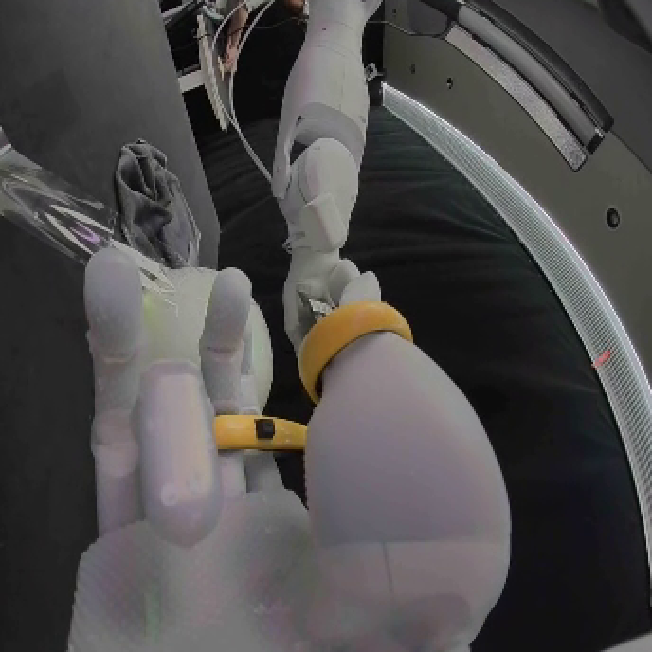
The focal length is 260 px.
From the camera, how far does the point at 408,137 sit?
6.894 ft

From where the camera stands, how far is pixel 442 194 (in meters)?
1.59

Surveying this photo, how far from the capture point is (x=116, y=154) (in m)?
0.23

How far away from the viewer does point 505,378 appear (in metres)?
0.92

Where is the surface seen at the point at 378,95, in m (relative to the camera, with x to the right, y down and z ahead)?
(0.651, -2.118, 2.562)

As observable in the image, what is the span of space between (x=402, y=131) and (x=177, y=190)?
2384 millimetres

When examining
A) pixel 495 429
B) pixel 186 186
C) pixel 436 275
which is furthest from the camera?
pixel 436 275

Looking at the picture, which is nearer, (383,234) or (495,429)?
(495,429)

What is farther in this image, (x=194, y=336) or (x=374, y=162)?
(x=374, y=162)

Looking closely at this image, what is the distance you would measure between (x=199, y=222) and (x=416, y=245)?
3.497 ft

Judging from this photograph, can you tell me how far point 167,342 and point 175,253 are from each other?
0.28 m

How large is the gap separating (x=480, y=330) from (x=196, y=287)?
3.748 feet

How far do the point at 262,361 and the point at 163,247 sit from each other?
24.9cm

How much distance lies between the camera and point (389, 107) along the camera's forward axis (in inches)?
97.52

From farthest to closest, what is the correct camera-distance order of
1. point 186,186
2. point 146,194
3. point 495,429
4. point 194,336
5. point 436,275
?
1. point 436,275
2. point 495,429
3. point 186,186
4. point 146,194
5. point 194,336

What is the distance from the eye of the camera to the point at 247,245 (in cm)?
124.4

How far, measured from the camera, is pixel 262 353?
25.3cm

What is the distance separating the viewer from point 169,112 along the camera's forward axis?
16.00 inches

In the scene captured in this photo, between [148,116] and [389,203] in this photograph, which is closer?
[148,116]

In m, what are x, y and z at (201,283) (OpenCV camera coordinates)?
(-0.110, -0.033, 0.213)

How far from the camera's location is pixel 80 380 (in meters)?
0.16

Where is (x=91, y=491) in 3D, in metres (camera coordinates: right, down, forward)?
(-0.198, 0.109, 0.139)

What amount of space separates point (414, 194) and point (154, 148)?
5.112 ft
